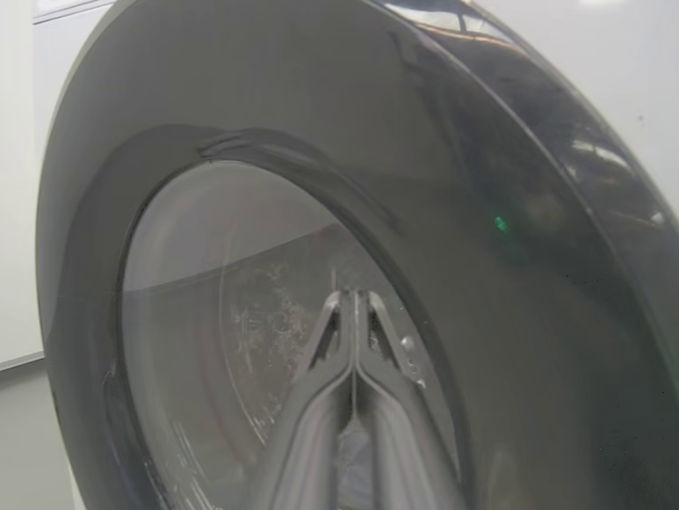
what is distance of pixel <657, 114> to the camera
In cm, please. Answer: Approx. 15.4 cm
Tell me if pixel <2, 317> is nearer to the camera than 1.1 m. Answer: Yes
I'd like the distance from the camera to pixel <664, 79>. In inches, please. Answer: Approx. 5.9 in
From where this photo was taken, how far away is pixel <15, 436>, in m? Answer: Approx. 0.845 m
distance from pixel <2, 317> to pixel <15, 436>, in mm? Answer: Approx. 258 mm
